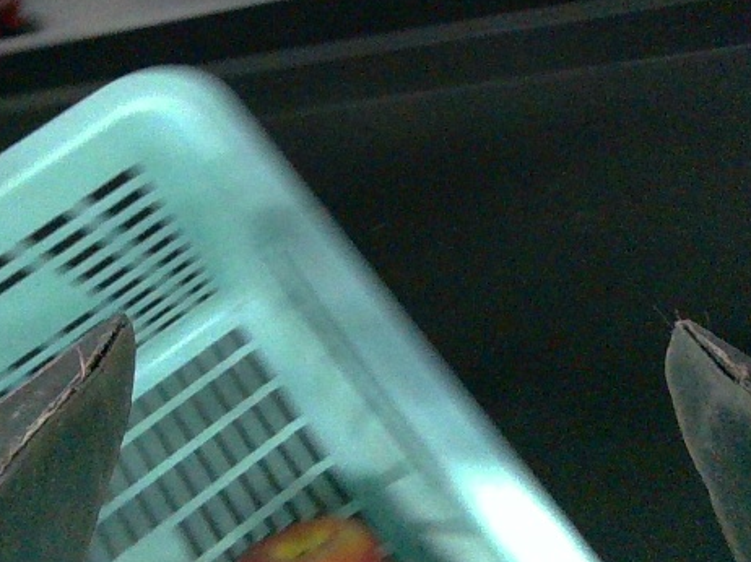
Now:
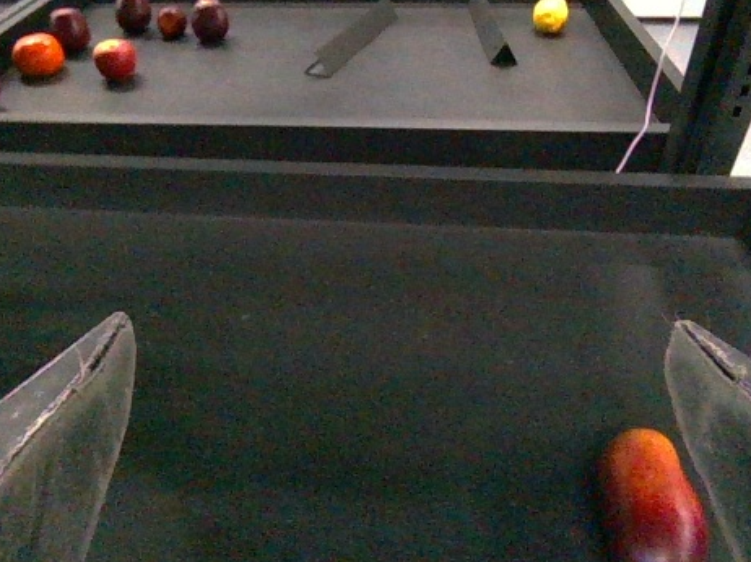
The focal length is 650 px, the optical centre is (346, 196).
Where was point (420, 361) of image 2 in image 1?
[585, 249]
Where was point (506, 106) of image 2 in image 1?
out of view
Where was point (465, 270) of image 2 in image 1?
[608, 124]
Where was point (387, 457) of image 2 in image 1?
[579, 366]
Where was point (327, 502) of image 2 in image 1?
[530, 426]
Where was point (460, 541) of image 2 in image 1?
[680, 449]
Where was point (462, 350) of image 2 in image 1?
[628, 227]
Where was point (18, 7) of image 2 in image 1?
out of view
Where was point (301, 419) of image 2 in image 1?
[476, 339]
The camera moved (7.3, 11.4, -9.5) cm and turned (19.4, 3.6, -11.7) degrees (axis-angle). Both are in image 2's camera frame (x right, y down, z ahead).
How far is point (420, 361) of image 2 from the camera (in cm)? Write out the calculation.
In image 1: (585, 249)
Lens distortion: small
Without the rotation = (585, 249) rotated by (-19.4, -3.6, 11.7) degrees = (521, 530)
Shift in y = 530 - 361 = 169 px
Pixels from centre = 530 - 196 = 334 px
Depth = (focal length * move down - pixels from centre * move ahead) / shift = (650 * 11.4 - 334 * (-9.5)) / 169 = (7410 - (-3173)) / 169 = 10583 / 169 = 62.6 cm
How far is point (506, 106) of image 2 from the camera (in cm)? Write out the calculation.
In image 1: out of view, so can't triangulate
Depth by eye: about 105.1 cm
